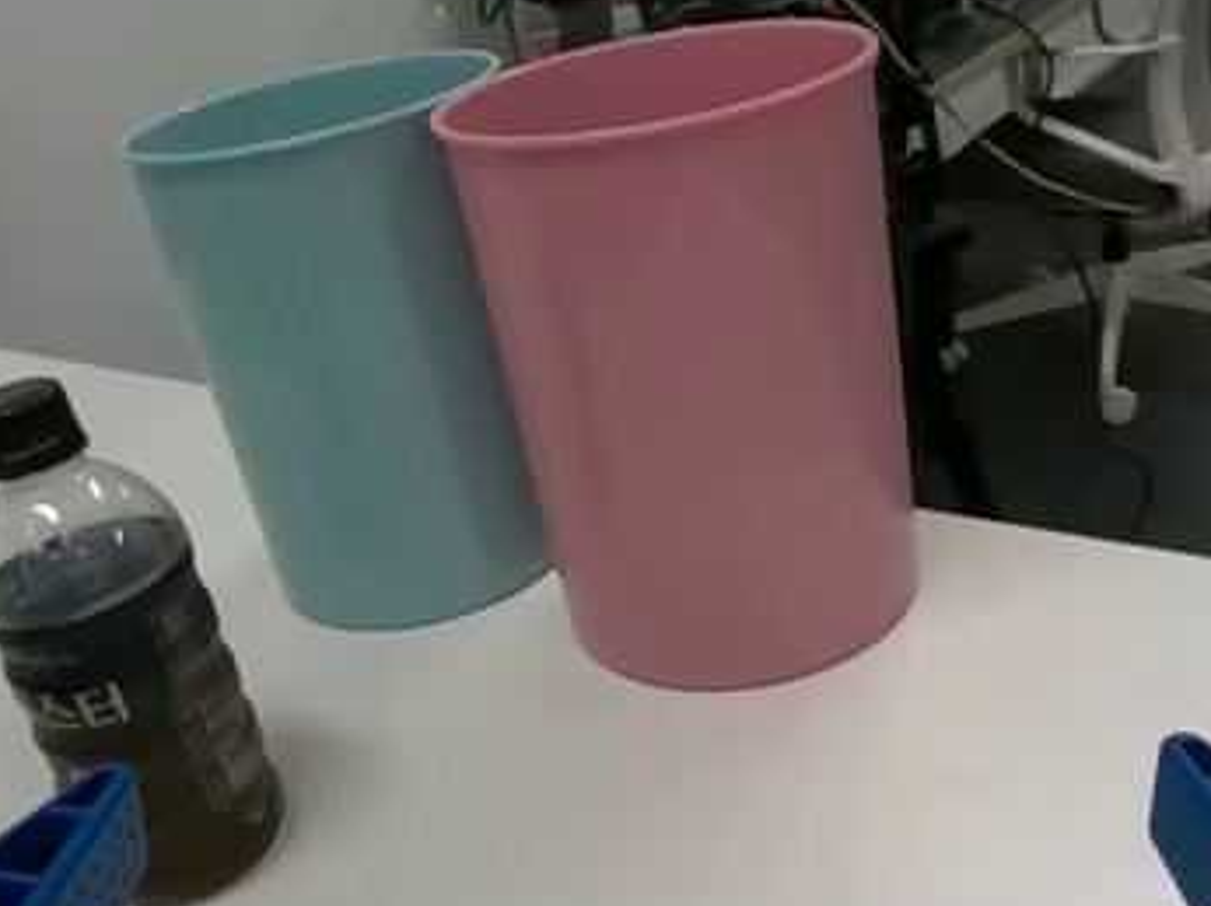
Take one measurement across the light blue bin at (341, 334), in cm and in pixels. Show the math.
Actual size: about 26.6 cm
Edges: (306, 73), (389, 627)
Apparent size = sqrt((389 - 306)^2 + (627 - 73)^2) = 560 px
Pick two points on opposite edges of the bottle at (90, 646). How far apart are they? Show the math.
Actual size: about 6.6 cm
Edges: (7, 678), (210, 601)
Apparent size = sqrt((210 - 7)^2 + (678 - 601)^2) = 217 px
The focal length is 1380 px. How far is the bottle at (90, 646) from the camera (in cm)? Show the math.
Distance from the camera = focal length * actual size / apparent size = 1380 * 6.6 / 217 = 42.0 cm
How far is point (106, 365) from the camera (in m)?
1.78
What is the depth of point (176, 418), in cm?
89.1
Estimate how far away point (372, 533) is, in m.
0.59
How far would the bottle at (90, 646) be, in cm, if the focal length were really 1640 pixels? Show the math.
Distance from the camera = focal length * actual size / apparent size = 1640 * 6.6 / 217 = 49.9 cm
